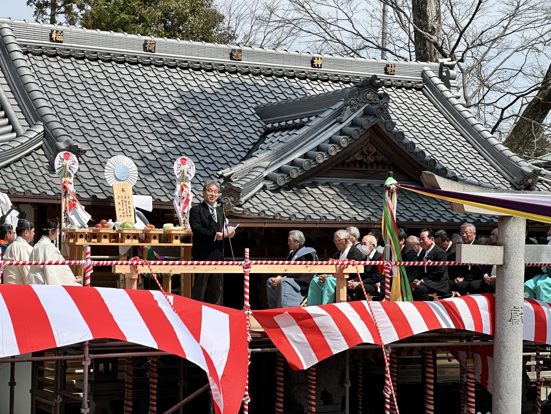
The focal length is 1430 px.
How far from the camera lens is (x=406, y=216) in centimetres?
2373

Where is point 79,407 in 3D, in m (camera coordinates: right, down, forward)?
(-2.85, 2.92, 20.89)

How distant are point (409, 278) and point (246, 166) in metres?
4.41

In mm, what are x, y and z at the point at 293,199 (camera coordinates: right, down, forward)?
(287, -112, 22344)

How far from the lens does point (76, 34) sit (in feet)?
92.6

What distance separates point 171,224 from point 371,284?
8.75ft

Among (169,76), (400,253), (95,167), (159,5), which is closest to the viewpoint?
(400,253)

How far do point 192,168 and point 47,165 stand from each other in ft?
9.57

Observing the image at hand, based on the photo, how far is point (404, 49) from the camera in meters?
50.5

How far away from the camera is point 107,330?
1287 cm

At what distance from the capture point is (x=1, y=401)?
18234 millimetres

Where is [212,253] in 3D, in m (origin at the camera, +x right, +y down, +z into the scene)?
(-0.78, 0.57, 17.56)

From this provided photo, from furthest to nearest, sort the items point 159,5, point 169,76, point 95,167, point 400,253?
point 159,5, point 169,76, point 95,167, point 400,253

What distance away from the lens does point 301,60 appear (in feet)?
104

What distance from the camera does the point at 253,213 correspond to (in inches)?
816

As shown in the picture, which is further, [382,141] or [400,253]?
[382,141]

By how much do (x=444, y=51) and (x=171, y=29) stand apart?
865cm

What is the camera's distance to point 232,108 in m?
27.9

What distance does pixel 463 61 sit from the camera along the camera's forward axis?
46219 mm

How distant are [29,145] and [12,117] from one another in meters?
1.38

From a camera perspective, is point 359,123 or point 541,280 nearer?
point 541,280

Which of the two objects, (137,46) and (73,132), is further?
(137,46)

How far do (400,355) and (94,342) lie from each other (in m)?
6.27
